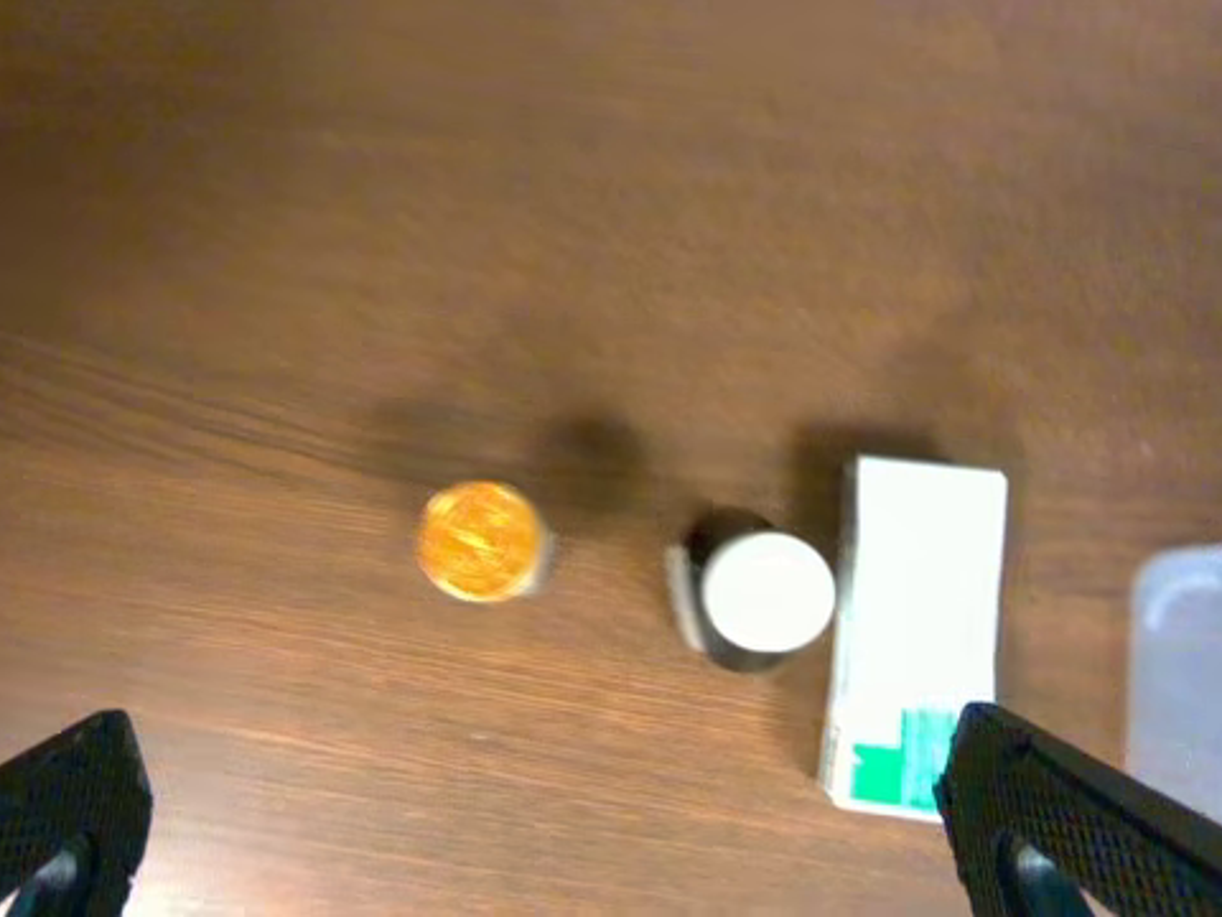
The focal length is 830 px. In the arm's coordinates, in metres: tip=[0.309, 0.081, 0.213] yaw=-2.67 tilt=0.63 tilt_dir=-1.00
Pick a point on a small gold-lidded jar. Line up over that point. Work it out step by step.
Small gold-lidded jar: at (484, 536)
Spot straight below the gripper: (593, 645)
Gap right in the picture ≈ -0.035 m
Gap up in the picture ≈ 0.038 m
Picture right, in the arm's axes = (cos(yaw), sin(yaw)) = (cos(-2.67), sin(-2.67)) = (-0.891, -0.454)
Picture up, in the arm's axes = (-sin(yaw), cos(yaw)) = (0.454, -0.891)
Move = gap right × picture right + gap up × picture up = -0.035 × (-0.891, -0.454) + 0.038 × (0.454, -0.891) = (0.048, -0.018) m
New position = tip + move = (0.309, 0.081) + (0.048, -0.018) = (0.357, 0.063) m
Length of the move = √(0.048² + (-0.018)²) = 0.051 m
Lined up before moving (within 0.02 m)? 0.051 ≥ 0.02, so no
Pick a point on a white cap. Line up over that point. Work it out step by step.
White cap: at (767, 574)
Spot straight below the gripper: (593, 645)
Gap right in the picture ≈ 0.047 m
Gap up in the picture ≈ 0.024 m
Picture right, in the arm's axes = (cos(yaw), sin(yaw)) = (cos(-2.67), sin(-2.67)) = (-0.891, -0.454)
Picture up, in the arm's axes = (-sin(yaw), cos(yaw)) = (0.454, -0.891)
Move = gap right × picture right + gap up × picture up = 0.047 × (-0.891, -0.454) + 0.024 × (0.454, -0.891) = (-0.031, -0.043) m
New position = tip + move = (0.309, 0.081) + (-0.031, -0.043) = (0.278, 0.038) m
Length of the move = √((-0.031)² + (-0.043)²) = 0.053 m
Lined up before moving (within 0.02 m)? 0.053 ≥ 0.02, so no
